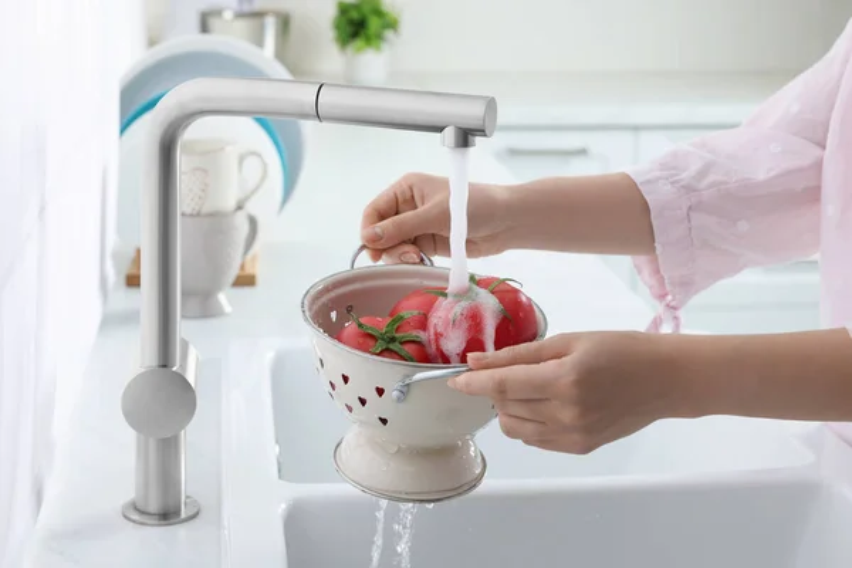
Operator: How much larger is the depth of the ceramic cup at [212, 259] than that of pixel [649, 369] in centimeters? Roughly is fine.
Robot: 62 centimeters.
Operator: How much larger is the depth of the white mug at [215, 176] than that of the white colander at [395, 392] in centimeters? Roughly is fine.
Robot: 72 centimeters.
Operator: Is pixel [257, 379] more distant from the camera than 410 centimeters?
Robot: No.
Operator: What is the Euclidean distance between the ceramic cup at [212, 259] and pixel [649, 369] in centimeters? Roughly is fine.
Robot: 76 centimeters.
